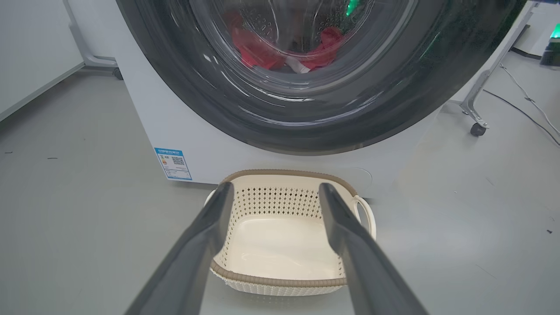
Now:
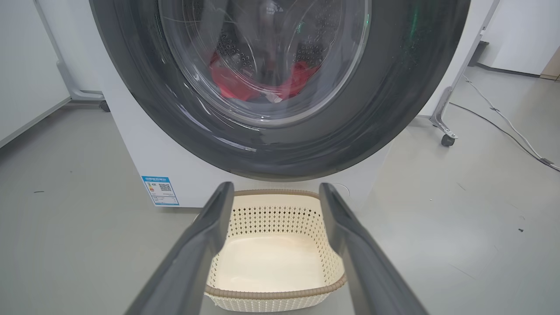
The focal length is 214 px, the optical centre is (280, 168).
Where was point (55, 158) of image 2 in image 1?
[69, 124]
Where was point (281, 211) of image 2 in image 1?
[295, 193]
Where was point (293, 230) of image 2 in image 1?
[308, 214]
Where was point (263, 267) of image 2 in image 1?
[275, 248]
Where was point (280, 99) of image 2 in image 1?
[307, 69]
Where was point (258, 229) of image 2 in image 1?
[272, 210]
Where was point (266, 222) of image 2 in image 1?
[280, 204]
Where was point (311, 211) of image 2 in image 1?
hidden
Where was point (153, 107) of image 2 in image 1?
[167, 71]
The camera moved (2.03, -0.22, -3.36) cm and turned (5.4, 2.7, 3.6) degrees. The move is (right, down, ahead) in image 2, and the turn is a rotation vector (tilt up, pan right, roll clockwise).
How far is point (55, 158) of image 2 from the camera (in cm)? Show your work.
Same point in image 1: (69, 124)
Lens distortion: too large to triangulate
Depth ≈ 76.0 cm
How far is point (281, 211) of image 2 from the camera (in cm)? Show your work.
Same point in image 1: (295, 193)
Lens distortion: small
With the camera's turn undone = (295, 193) rotated by (-5.4, -2.7, -3.6) degrees = (287, 213)
Parallax in x = 287 - 281 = 6 px, too small to triangulate
Depth ≈ 53.9 cm
